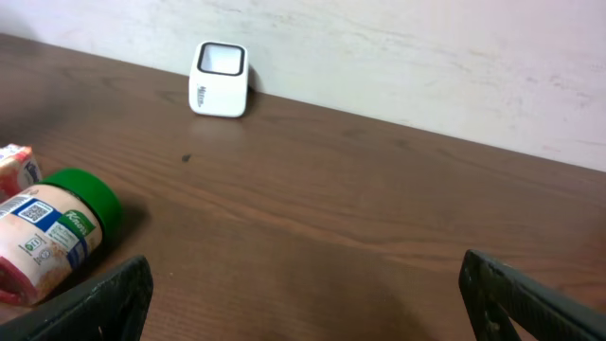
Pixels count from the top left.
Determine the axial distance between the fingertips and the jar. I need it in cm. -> 10.5 cm
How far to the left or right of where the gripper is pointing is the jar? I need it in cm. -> left by 16.7 cm
